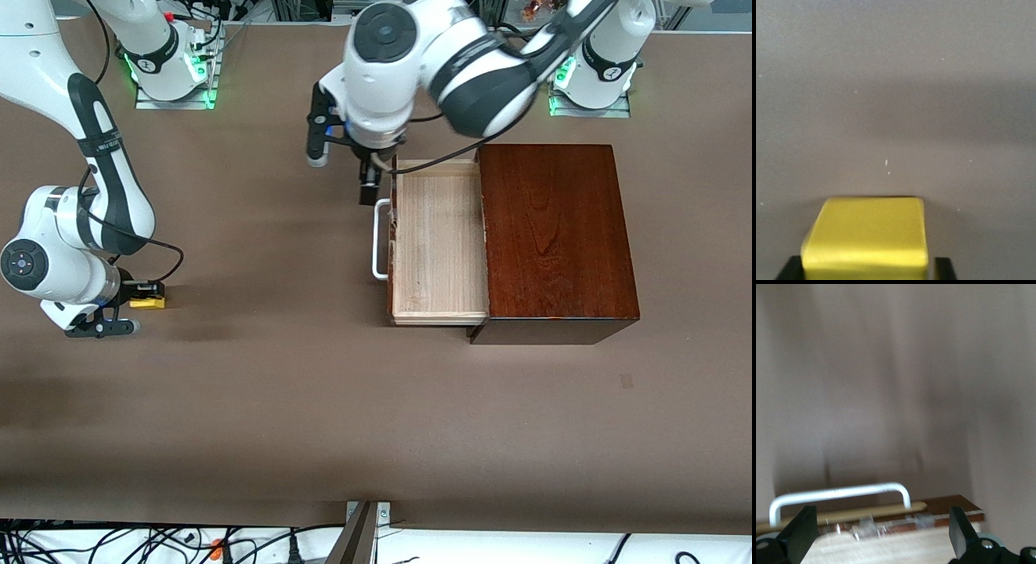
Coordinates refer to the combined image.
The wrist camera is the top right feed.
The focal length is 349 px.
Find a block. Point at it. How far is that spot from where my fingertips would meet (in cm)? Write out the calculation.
Where the fingertips would meet: at (872, 275), depth ≈ 16.4 cm
Block: at (865, 278), depth ≈ 13.7 cm
Forward = object depth − fingertip depth = 13.7 − 16.4 = -2.7 cm
Right of the fingertips ≈ -0.1 cm
Down from the fingertips ≈ -0.9 cm
Total distance = √(forward² + right² + down²) = √((-2.7)² + (-0.1)² + (-0.9)²) = 2.8 cm
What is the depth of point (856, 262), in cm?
13.6
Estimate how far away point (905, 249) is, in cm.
13.7
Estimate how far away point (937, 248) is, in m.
0.191
